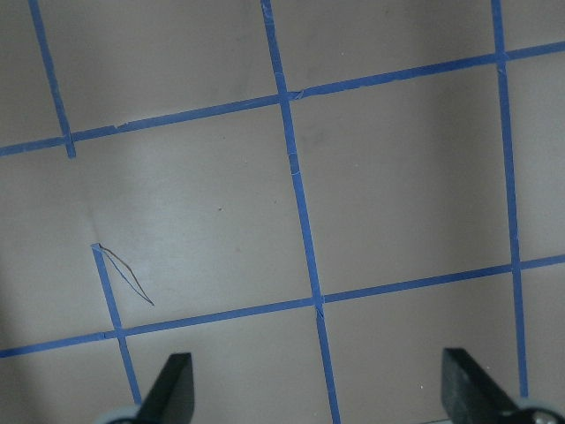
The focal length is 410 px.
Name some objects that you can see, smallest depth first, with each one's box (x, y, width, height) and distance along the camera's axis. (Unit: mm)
- blue tape: [507, 42, 58, 18]; 442 mm
- blue tape: [0, 137, 66, 19]; 463 mm
- blue tape: [521, 254, 44, 15]; 487 mm
- blue tape: [91, 244, 50, 161]; 487 mm
- blue tape: [0, 331, 117, 27]; 509 mm
- blue tape: [491, 0, 38, 397]; 518 mm

